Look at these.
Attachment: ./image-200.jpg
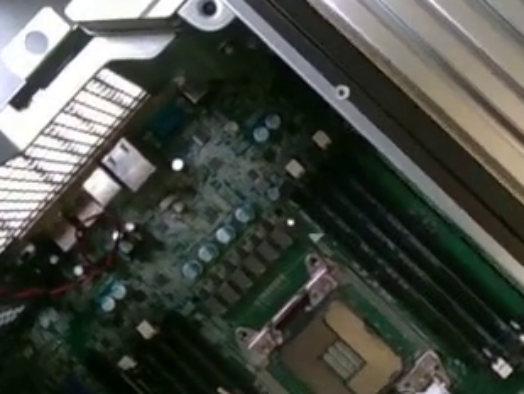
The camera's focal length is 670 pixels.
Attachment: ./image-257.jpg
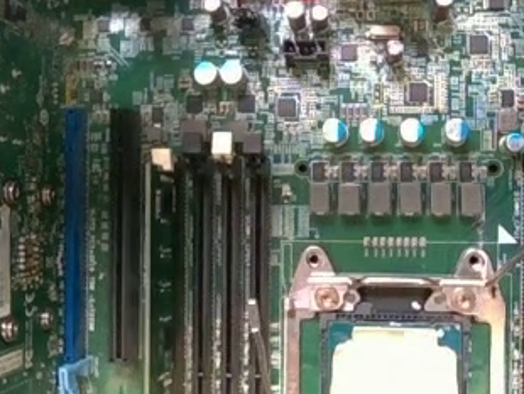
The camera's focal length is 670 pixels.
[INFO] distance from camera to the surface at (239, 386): 23.5 centimeters
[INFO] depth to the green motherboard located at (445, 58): 23.1 centimeters
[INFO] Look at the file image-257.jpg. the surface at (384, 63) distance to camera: 23.4 centimeters
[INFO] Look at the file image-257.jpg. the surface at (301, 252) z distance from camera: 23.6 centimeters
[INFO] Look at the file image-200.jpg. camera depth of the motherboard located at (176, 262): 37.0 centimeters
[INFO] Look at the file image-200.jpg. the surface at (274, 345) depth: 35.7 centimeters
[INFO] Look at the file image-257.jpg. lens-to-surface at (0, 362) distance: 19.6 centimeters
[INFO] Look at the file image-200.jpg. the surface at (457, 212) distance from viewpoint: 20.4 centimeters
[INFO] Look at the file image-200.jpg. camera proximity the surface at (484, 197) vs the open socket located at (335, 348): The surface at (484, 197)
